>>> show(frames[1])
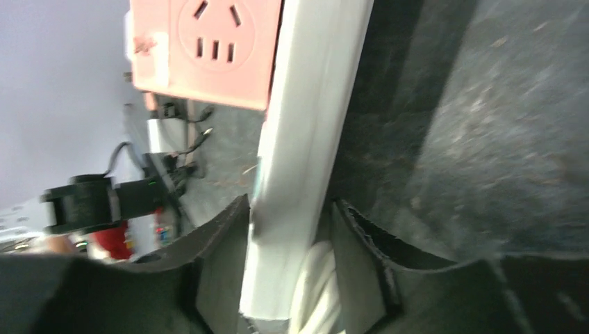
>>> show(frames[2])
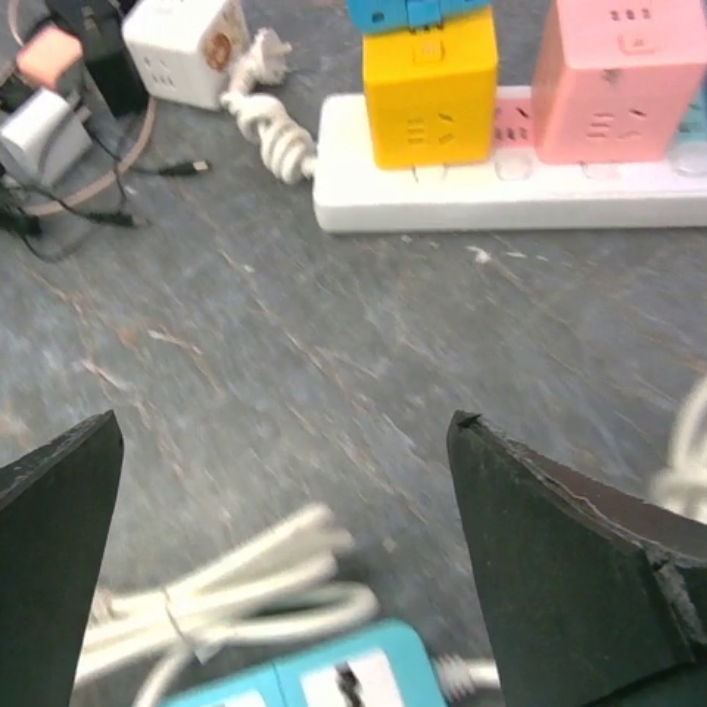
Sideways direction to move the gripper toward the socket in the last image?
Right.
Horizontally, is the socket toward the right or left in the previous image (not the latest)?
Left.
